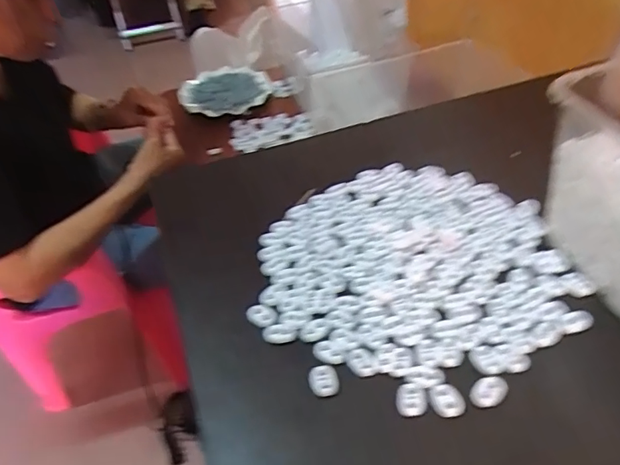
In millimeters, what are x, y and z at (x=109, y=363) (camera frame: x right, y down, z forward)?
(-446, 290, 1110)

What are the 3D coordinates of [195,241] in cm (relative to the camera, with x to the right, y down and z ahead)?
(-19.4, 1.5, 84.4)

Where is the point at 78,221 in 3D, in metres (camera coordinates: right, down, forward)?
(-0.363, -0.017, 0.785)

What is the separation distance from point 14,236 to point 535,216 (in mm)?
770

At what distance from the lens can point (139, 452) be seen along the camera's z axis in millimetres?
1105

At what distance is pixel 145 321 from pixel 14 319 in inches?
10.29

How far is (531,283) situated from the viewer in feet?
1.326

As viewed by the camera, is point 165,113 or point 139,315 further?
point 139,315

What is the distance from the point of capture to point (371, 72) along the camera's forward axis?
869mm

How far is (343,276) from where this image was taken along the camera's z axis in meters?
0.424

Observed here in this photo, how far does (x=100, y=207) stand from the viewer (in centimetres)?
79.2

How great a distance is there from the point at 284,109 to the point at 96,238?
0.444 m

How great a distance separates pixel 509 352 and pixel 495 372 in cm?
2.0

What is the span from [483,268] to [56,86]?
0.929 meters

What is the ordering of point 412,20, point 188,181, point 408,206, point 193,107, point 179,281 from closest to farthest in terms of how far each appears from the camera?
point 408,206, point 188,181, point 179,281, point 193,107, point 412,20

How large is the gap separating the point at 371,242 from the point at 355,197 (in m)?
0.065

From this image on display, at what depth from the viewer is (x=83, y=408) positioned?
3.839ft

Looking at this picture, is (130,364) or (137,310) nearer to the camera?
(137,310)

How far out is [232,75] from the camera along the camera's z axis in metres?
1.103

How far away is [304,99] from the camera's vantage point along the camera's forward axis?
41.77 inches

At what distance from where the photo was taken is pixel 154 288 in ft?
3.127

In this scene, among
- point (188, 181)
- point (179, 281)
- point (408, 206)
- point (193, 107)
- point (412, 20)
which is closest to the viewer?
point (408, 206)

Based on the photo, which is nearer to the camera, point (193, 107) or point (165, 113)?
point (165, 113)
